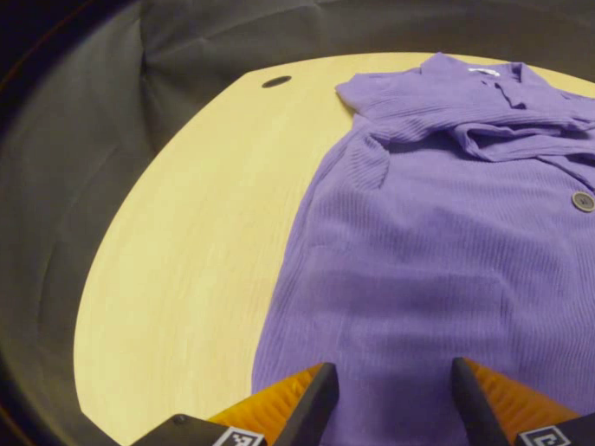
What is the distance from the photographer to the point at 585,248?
4.61 inches

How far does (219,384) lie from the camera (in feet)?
0.538

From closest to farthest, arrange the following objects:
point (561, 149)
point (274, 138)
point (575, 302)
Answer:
point (575, 302)
point (561, 149)
point (274, 138)

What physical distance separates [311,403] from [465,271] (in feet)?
0.403

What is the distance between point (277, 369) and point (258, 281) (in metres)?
0.078

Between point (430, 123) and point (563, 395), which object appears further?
point (430, 123)

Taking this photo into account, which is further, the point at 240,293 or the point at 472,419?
the point at 240,293

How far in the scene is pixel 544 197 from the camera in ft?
0.501

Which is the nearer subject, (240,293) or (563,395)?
(563,395)

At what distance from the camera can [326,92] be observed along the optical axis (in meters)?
0.402

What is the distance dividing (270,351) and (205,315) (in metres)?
0.074

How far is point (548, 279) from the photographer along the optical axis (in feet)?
0.380

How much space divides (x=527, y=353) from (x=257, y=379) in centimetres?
16.5

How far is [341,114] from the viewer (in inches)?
13.04

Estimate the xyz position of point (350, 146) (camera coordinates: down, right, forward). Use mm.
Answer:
(-77, 43, 236)

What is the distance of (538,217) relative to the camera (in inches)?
5.71

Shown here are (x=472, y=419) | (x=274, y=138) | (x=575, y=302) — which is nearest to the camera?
(x=472, y=419)

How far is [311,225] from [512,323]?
0.505ft

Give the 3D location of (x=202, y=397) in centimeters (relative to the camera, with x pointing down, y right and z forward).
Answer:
(13.6, -8.6, 16.2)

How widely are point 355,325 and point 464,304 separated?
6.6 cm

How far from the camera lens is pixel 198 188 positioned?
320mm

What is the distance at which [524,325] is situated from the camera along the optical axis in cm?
10.6

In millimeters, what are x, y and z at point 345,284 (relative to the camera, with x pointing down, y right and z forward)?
(42, 28, 163)
